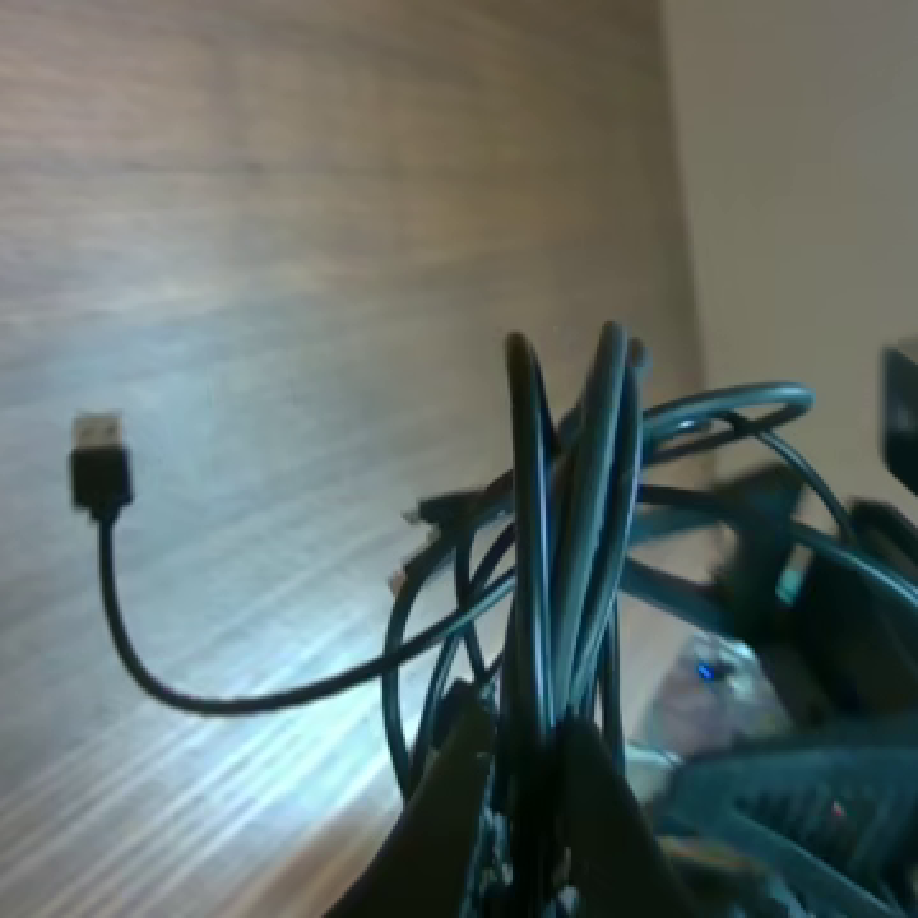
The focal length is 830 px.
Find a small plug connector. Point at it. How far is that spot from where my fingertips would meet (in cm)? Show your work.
Where the fingertips would meet: at (523, 754), depth ≈ 9.5 cm
Small plug connector: at (103, 480), depth ≈ 27.8 cm
Forward = object depth - fingertip depth = 27.8 - 9.5 = 18.3 cm
Right of the fingertips ≈ -14.4 cm
Down from the fingertips ≈ -2.7 cm
Distance = √(forward² + right² + down²) = √(18.3² + (-14.4)² + (-2.7)²) = 23.4 cm
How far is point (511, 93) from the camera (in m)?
0.53
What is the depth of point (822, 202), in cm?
76.5
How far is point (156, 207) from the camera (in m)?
0.30
